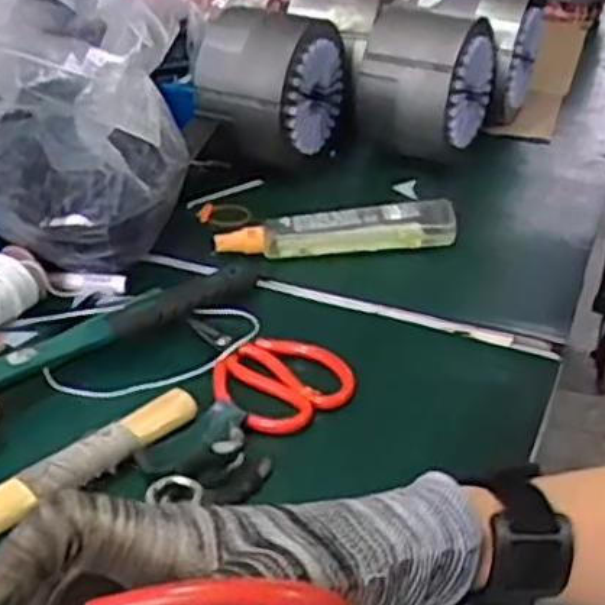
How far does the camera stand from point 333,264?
29.54 inches

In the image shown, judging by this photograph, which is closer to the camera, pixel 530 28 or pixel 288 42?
pixel 288 42

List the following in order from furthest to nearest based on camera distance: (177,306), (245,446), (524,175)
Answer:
(524,175) → (177,306) → (245,446)

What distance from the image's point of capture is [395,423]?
0.586 metres

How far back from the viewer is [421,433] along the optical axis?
58.2 centimetres

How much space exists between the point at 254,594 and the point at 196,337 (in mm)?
413

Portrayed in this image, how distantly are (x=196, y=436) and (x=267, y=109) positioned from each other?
0.409 m

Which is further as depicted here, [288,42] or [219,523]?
[288,42]

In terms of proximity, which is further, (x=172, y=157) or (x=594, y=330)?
(x=594, y=330)

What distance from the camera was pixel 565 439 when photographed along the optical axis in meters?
1.628

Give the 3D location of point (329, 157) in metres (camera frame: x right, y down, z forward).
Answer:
(0.029, -0.156, 0.930)

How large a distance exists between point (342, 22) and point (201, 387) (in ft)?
1.710

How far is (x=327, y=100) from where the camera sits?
90.9 centimetres

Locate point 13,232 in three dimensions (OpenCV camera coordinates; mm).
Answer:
(-222, -54, 670)

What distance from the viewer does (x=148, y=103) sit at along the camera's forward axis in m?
0.695

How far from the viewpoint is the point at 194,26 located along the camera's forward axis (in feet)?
2.826

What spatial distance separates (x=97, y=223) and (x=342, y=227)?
221mm

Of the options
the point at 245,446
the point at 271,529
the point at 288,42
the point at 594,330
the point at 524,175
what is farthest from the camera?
the point at 594,330

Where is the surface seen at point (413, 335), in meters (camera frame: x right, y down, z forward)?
(0.086, 0.025, 0.660)

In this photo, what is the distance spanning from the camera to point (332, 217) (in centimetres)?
76.1

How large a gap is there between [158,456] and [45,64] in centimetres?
25.0

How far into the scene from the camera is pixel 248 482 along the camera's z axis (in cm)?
53.0
